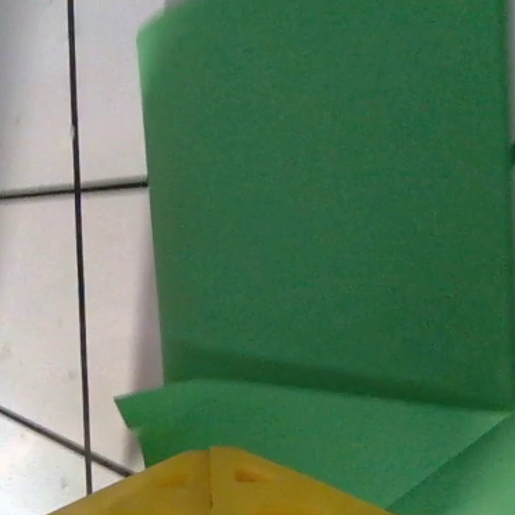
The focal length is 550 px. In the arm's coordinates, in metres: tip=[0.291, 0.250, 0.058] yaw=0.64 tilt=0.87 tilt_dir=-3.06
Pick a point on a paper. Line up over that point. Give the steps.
Paper: pixel (336, 189)
Going straight down, the gripper lands at: (353, 418)
Gap right in the picture: about -0.003 m
Gap up in the picture: about 0.052 m
Picture right, in the arm's axes = (cos(yaw), sin(yaw)) = (cos(0.64), sin(0.64)) = (0.802, 0.597)
Picture up, in the arm's axes = (-sin(yaw), cos(yaw)) = (-0.597, 0.802)
Move = gap right * picture right + gap up * picture up = -0.003 * (0.802, 0.597) + 0.052 * (-0.597, 0.802) = (-0.033, 0.040) m
Target = tip + move = (0.291, 0.250) + (-0.033, 0.040) = (0.258, 0.290) m
Length of the move = sqrt((-0.033)^2 + 0.040^2) = 0.052 m
Lined up before moving (within 0.02 m)? 0.052 >= 0.02, so no
